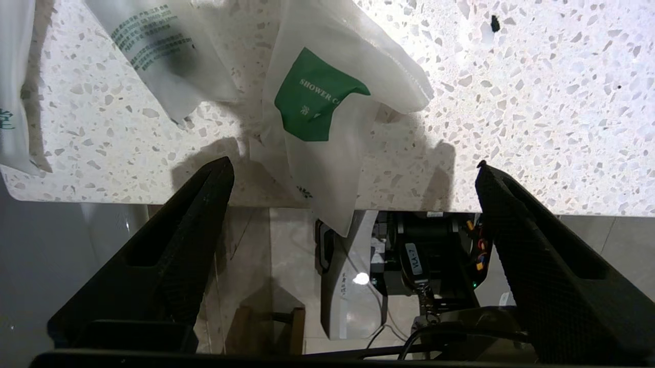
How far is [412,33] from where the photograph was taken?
0.454 feet

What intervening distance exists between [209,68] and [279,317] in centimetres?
131.9

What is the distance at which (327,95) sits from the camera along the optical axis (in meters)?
0.111

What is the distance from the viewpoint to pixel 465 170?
0.161 metres

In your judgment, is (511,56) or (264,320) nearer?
(511,56)

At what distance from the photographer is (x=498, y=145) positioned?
6.16 inches

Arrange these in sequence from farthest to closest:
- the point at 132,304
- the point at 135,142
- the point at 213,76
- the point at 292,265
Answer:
1. the point at 292,265
2. the point at 135,142
3. the point at 213,76
4. the point at 132,304

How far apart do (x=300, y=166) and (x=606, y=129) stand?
0.471 feet

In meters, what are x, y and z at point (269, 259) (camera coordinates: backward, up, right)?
(-1.225, -0.276, -0.215)

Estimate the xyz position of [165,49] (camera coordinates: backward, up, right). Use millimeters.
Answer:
(-123, 50, -60)

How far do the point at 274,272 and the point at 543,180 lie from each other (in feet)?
3.837

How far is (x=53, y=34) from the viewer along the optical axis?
0.137 meters

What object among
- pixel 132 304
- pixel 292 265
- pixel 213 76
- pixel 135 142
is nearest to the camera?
pixel 132 304

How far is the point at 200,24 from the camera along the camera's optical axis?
5.29 inches

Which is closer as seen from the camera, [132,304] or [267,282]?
[132,304]

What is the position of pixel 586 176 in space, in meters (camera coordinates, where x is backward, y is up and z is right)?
(-0.162, 0.004, 0.127)

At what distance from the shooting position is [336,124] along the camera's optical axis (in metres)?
0.120

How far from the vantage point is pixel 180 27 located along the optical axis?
0.126 metres

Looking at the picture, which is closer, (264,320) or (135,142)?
(135,142)

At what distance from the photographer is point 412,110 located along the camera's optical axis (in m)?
0.126

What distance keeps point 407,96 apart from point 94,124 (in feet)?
0.454

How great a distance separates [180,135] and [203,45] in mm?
44

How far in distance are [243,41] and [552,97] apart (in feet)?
0.451
